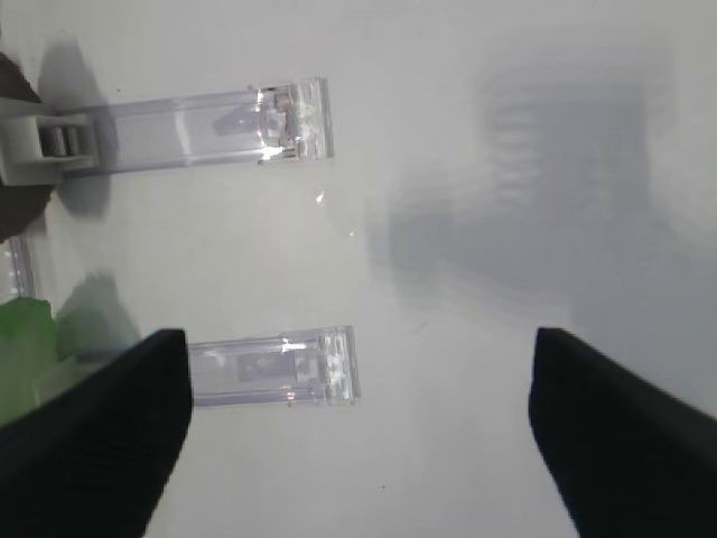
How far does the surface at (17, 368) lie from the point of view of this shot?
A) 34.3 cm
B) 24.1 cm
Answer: B) 24.1 cm
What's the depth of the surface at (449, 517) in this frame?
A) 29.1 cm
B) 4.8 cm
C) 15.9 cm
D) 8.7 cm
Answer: A) 29.1 cm
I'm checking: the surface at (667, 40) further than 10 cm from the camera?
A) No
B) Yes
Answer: B) Yes
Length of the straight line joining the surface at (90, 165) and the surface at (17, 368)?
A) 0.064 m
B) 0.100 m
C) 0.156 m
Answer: B) 0.100 m
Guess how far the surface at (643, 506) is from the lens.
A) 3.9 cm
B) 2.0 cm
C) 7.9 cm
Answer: C) 7.9 cm
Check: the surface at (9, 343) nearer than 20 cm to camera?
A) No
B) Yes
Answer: A) No
